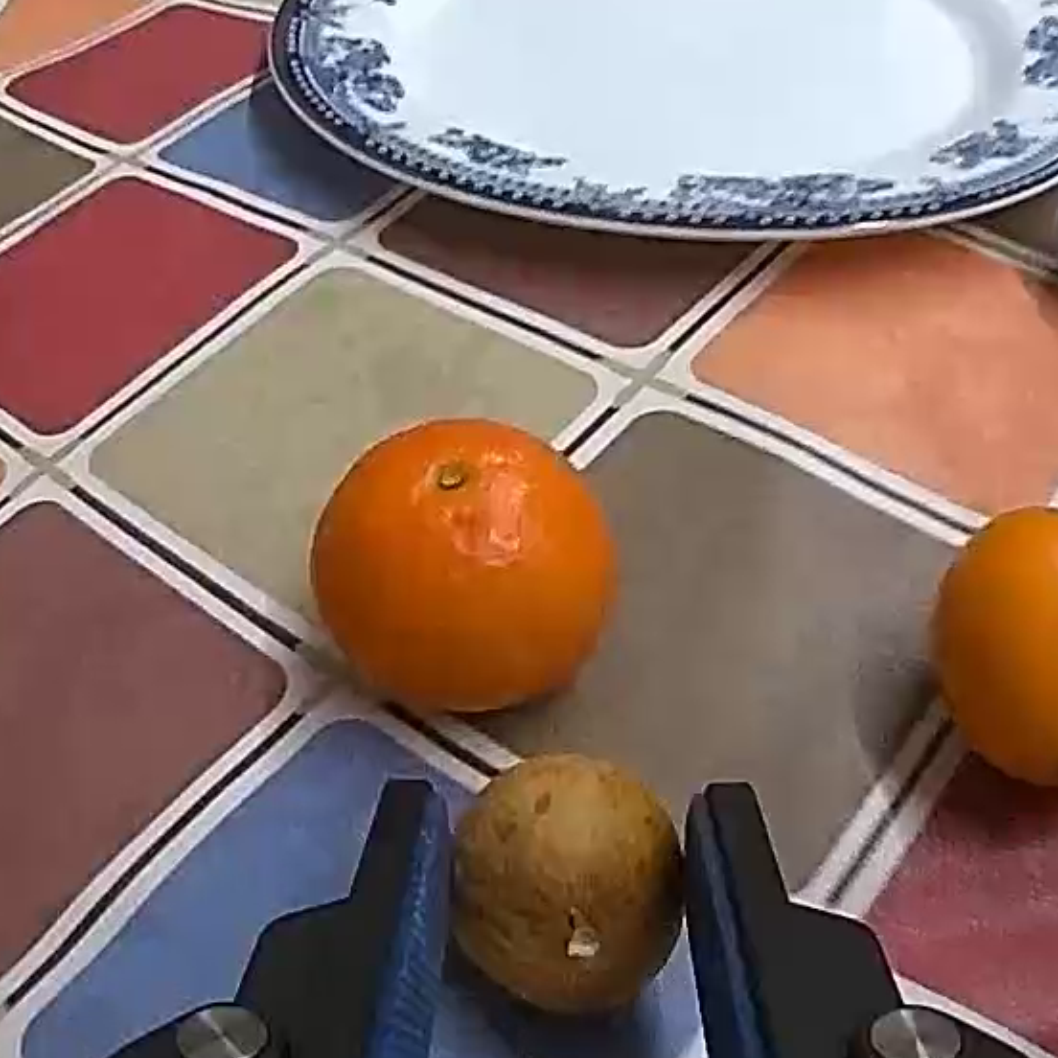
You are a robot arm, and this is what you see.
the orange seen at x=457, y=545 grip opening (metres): 0.039
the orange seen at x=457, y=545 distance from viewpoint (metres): 0.145
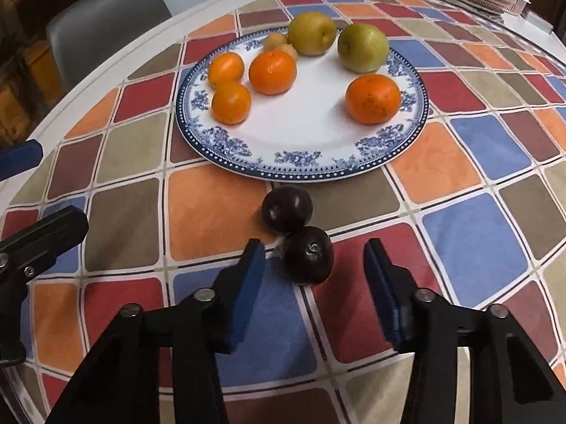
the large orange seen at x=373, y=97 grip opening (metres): 0.040
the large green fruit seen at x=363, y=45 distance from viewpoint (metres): 0.208
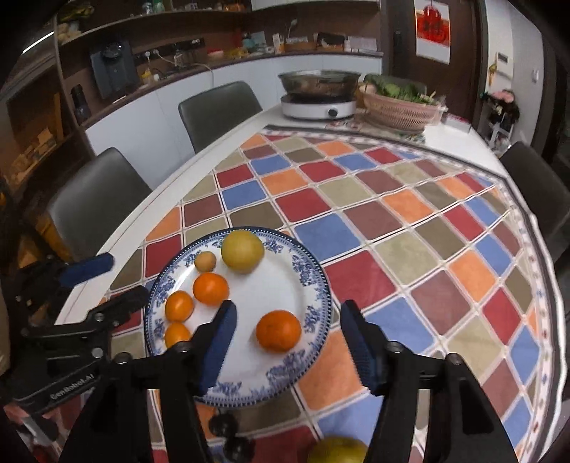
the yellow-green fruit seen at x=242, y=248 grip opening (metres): 0.047
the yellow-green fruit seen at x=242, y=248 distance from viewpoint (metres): 0.236
